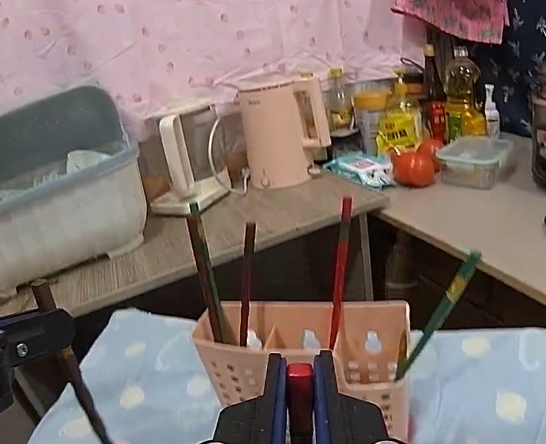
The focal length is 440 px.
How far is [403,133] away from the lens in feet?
3.298

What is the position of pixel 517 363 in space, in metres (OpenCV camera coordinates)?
(0.267, 0.151, 0.412)

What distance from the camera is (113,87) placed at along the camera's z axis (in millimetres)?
890

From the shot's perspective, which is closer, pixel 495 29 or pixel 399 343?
pixel 399 343

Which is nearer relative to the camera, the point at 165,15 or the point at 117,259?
the point at 117,259

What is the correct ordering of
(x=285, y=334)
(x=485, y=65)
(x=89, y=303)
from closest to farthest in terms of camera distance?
(x=285, y=334) → (x=89, y=303) → (x=485, y=65)

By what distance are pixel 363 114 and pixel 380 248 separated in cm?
34.2

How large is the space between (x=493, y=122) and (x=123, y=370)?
1066 mm

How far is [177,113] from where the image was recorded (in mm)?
868

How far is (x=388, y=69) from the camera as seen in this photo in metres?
1.199

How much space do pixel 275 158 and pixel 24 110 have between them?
54.2cm

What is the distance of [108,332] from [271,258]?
65.0 cm

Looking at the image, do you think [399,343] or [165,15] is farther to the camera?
[165,15]

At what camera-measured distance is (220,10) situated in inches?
37.79

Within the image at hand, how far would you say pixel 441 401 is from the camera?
40.7 cm

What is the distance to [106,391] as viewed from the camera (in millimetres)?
521

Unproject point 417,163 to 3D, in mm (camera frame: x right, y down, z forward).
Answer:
(303, -128, 896)

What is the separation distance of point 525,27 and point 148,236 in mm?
1084

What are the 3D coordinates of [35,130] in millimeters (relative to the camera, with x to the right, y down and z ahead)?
(-503, -201, 822)

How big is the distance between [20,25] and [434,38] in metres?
1.073

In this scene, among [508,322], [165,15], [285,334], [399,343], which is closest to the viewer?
[399,343]

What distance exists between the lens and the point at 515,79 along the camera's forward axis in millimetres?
1097

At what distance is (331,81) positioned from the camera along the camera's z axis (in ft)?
3.733
